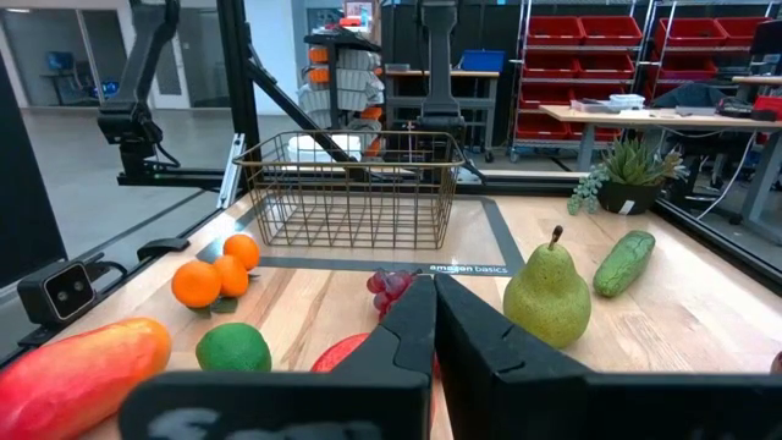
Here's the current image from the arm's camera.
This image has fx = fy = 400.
The separation between the fingertips and the green pear measures 25 centimetres.
To line the gripper up with the green cucumber, it needs to move 24 centimetres right.
Looking down the gripper's axis, the fingertips are behind the green cucumber by 29 centimetres.
